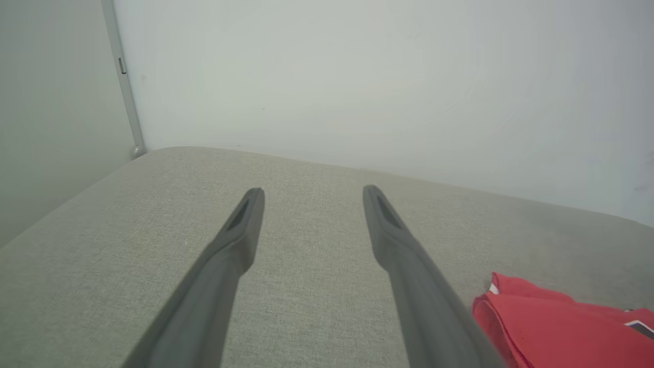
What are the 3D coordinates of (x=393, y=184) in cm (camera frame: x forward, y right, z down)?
(45.7, 12.3, 1.8)

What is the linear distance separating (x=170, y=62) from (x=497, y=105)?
30.86 inches

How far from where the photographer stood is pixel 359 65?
0.565m

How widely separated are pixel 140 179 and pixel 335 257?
1.055 ft

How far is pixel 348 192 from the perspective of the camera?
1.350ft

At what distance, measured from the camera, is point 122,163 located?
0.656 metres

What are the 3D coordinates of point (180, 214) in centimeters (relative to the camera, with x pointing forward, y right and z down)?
(31.5, -18.3, 5.1)

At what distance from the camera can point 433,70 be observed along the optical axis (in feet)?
1.818

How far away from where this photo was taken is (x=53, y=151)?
0.473 meters

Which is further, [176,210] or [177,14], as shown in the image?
[177,14]

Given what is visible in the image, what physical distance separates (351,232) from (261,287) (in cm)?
13.0

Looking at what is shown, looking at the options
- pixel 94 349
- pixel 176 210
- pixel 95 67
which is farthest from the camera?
pixel 95 67

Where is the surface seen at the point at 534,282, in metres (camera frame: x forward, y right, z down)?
(0.289, 0.249, 0.129)

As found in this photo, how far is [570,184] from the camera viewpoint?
656 mm

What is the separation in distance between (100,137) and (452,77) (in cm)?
82.8

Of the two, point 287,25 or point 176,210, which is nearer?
point 176,210

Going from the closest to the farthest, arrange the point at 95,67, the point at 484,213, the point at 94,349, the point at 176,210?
the point at 94,349, the point at 176,210, the point at 484,213, the point at 95,67

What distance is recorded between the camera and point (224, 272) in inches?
2.68

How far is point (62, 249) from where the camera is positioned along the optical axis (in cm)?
25.3

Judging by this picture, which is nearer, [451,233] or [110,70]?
[451,233]

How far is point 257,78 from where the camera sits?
0.602 m

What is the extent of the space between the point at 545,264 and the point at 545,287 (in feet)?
0.161

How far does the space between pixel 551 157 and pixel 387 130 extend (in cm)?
43.1
